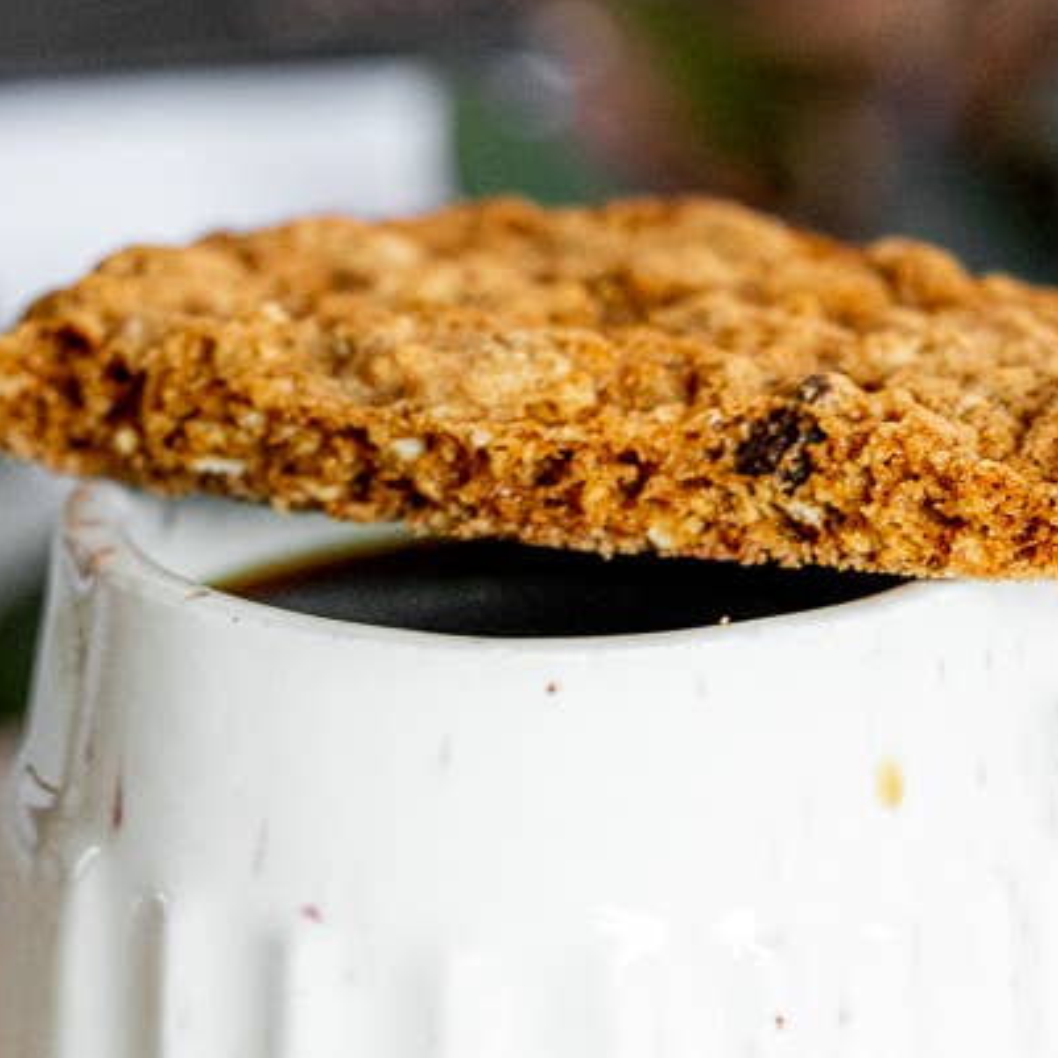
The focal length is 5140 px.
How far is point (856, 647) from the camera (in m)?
0.40
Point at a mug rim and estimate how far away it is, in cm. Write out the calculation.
Position in the image: (167, 584)
Opposite edges: (67, 542), (1048, 584)
Apparent span = √((1048 − 67)² + (584 − 542)²) = 982 px
True span ≈ 7.9 cm
Depth = focal length × true span ÷ apparent span = 5140 × 7.9 ÷ 982 = 41.4 cm
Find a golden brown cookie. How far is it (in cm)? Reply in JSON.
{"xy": [613, 386], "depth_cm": 39.7}
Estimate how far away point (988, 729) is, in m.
0.41
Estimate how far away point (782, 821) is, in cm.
40.0
